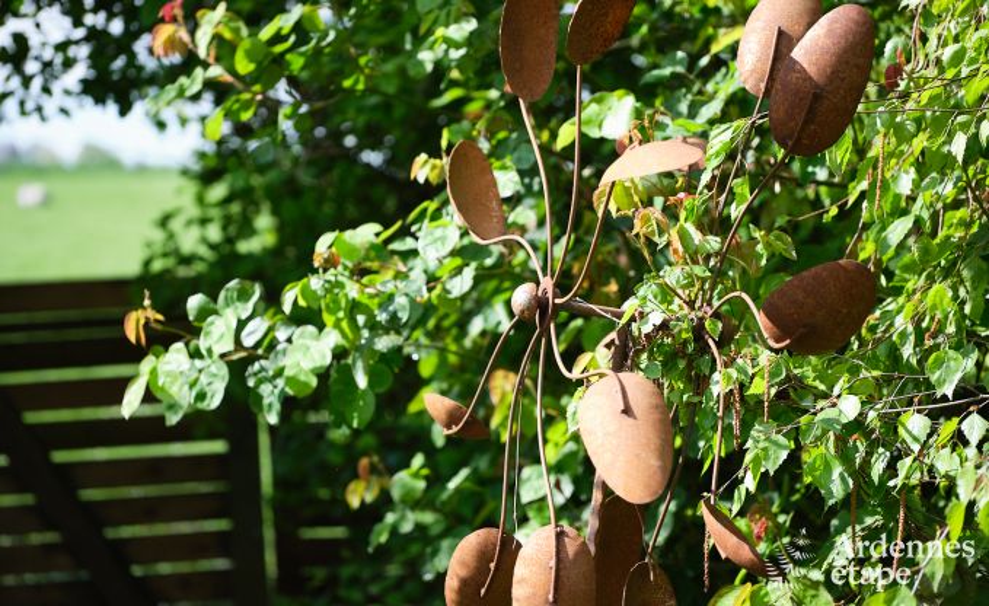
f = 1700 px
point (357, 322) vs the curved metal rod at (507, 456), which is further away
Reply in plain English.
Of point (357, 322) and the curved metal rod at (507, 456), the more distant from the viewpoint is point (357, 322).

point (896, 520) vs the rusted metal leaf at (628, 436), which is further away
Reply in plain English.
Of point (896, 520) and the rusted metal leaf at (628, 436), the more distant from the viewpoint is point (896, 520).

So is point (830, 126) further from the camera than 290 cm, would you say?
No

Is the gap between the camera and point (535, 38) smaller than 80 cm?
No

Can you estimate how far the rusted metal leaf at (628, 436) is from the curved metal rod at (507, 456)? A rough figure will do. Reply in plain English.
The distance of the curved metal rod at (507, 456) from the rusted metal leaf at (628, 436) is about 19 cm.

